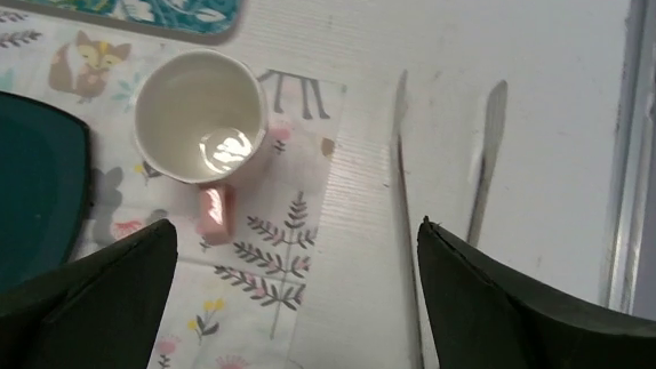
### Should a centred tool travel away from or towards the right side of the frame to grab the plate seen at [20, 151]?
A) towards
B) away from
B)

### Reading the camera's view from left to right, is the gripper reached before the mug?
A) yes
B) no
B)

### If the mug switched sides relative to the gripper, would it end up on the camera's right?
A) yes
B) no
A)

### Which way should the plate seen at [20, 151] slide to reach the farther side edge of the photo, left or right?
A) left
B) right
B)

